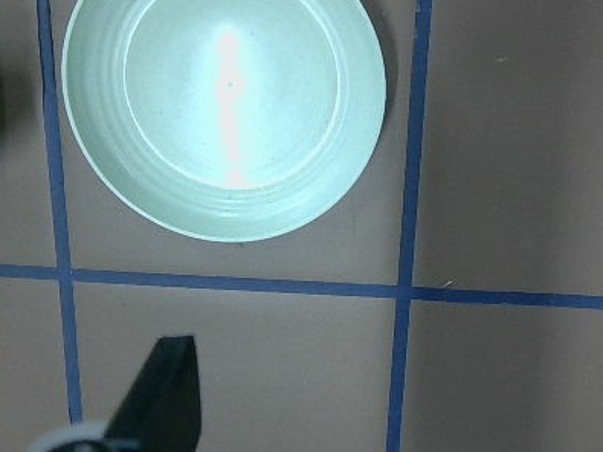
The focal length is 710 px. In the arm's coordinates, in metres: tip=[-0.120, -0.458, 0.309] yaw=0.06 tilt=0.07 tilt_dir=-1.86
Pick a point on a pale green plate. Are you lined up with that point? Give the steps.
Pale green plate: pixel (223, 71)
Going straight down, the gripper lands at: (400, 106)
Error right in the picture ≈ -0.111 m
Error up in the picture ≈ 0.026 m
Picture right, in the arm's axes = (cos(yaw), sin(yaw)) = (cos(0.06), sin(0.06)) = (0.998, 0.060)
Picture up, in the arm's axes = (-sin(yaw), cos(yaw)) = (-0.060, 0.998)
Move = error right × picture right + error up × picture up = -0.111 × (0.998, 0.060) + 0.026 × (-0.060, 0.998) = (-0.112, 0.019) m
Target = tip + move = (-0.120, -0.458) + (-0.112, 0.019) = (-0.232, -0.439) m
Distance to move = √((-0.112)² + 0.019²) = 0.114 m
Lined up (within 0.02 m)? 0.114 ≥ 0.02, so no
